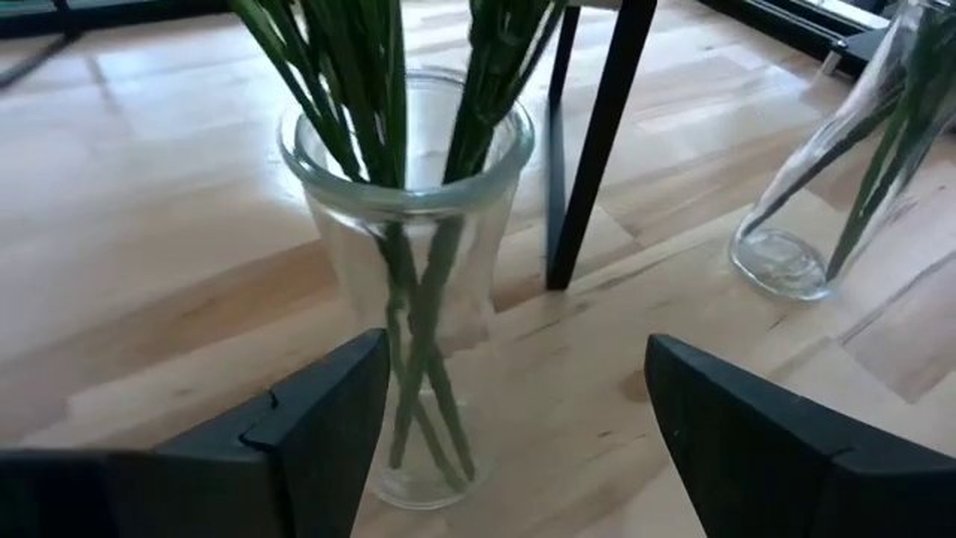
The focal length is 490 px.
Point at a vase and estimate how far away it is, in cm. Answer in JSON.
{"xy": [814, 218], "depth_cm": 25.5}
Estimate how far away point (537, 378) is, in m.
0.216
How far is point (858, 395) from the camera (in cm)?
22.5
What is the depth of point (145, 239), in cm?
25.1
